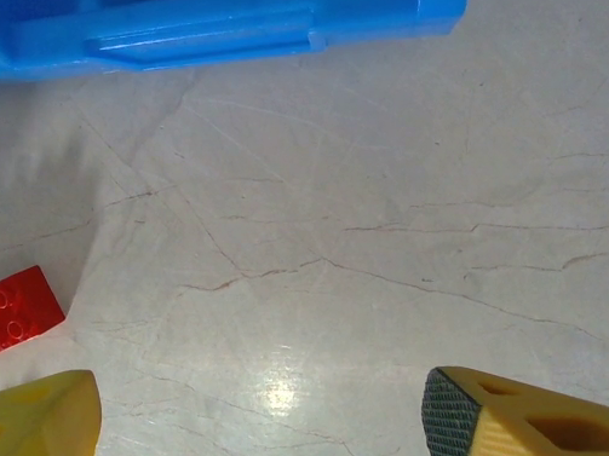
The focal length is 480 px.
> Is the red lego @ (16,310) at a distance of less than 400 mm from the tips of the gripper fingers?
yes
